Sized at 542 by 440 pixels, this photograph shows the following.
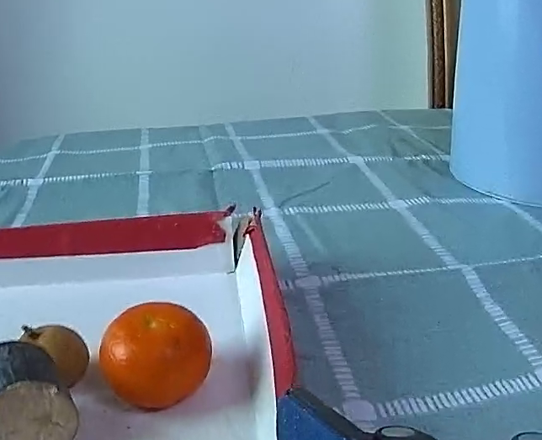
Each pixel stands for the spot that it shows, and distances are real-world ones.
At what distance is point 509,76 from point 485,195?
90 millimetres

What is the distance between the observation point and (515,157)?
0.45 meters

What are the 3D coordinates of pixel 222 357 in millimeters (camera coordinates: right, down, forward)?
(-20, 60, 270)

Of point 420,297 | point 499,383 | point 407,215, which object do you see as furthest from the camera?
point 407,215

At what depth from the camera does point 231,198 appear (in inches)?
17.88

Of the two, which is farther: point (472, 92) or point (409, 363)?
point (472, 92)

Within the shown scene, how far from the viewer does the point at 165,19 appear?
1.09 metres

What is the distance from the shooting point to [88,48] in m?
1.12

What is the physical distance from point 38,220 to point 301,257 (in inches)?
7.69

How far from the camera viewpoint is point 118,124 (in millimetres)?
1173

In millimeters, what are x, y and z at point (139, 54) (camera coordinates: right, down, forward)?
(-235, -309, 1122)

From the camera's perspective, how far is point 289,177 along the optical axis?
19.61 inches

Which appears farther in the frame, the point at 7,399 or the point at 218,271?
the point at 218,271

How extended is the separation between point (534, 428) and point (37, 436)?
0.19 metres

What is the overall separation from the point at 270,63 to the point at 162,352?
0.94 metres

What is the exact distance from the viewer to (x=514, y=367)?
261 mm

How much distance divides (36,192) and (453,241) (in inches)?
12.55

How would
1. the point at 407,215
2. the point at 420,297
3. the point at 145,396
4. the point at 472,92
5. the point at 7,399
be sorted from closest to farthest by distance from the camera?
the point at 7,399, the point at 145,396, the point at 420,297, the point at 407,215, the point at 472,92

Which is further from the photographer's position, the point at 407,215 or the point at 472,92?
the point at 472,92

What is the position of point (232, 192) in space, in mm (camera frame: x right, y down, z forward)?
(-28, -21, 470)

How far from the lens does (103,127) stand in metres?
1.18

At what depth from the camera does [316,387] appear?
252mm

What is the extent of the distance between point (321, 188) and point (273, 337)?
248 mm
